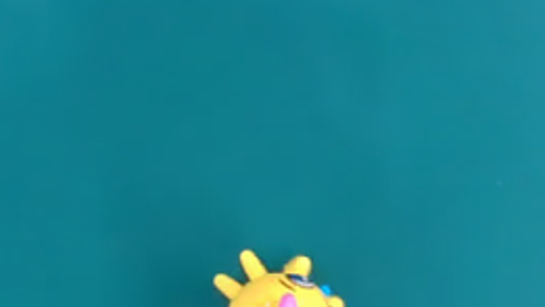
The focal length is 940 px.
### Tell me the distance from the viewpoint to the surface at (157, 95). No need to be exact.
18 inches

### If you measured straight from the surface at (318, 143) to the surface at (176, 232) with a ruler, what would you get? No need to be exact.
3 inches

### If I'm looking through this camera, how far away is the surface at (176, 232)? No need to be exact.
18 inches

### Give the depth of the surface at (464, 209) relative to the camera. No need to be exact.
18 inches

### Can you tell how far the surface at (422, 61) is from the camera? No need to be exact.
18 inches

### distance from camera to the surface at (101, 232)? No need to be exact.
17 inches

